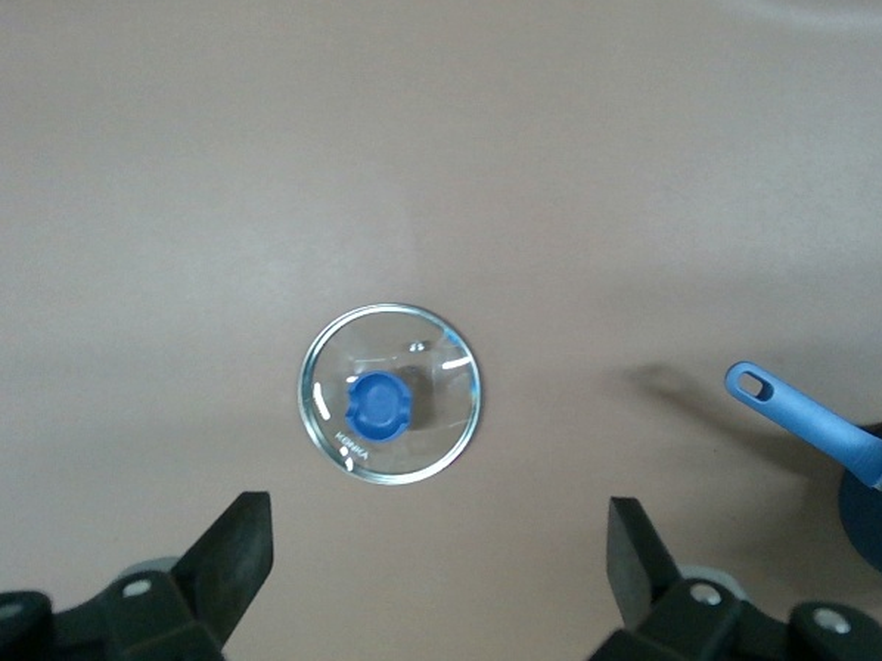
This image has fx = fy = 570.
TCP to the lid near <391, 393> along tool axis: 32.6 cm
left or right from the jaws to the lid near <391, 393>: Left
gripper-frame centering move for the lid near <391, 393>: Left 6.3 cm / down 3.5 cm
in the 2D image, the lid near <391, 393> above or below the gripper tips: Above
